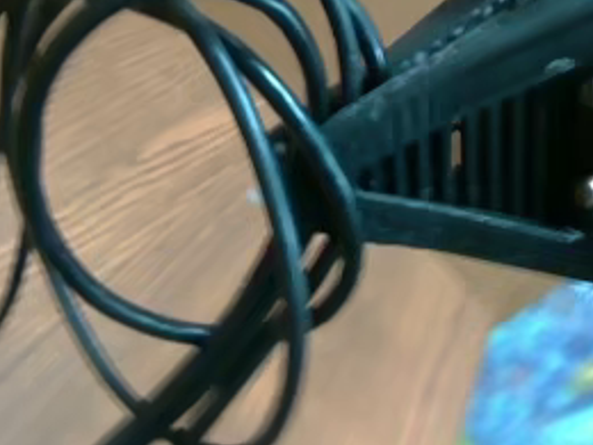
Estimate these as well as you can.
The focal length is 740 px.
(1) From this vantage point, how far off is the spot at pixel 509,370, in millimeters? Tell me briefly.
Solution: 991 mm from the camera.
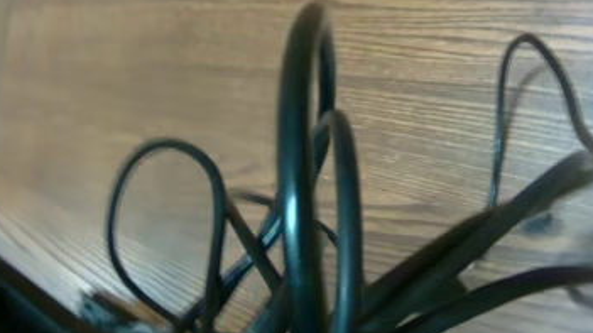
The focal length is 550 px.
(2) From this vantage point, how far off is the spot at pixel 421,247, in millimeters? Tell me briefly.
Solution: 408 mm from the camera.
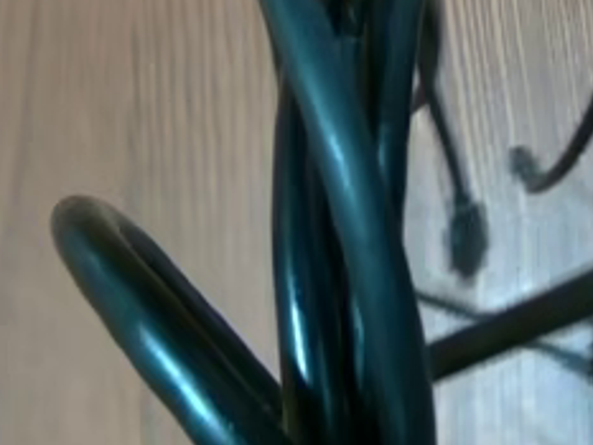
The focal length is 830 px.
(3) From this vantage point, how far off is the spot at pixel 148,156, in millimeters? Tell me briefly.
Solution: 480 mm from the camera.
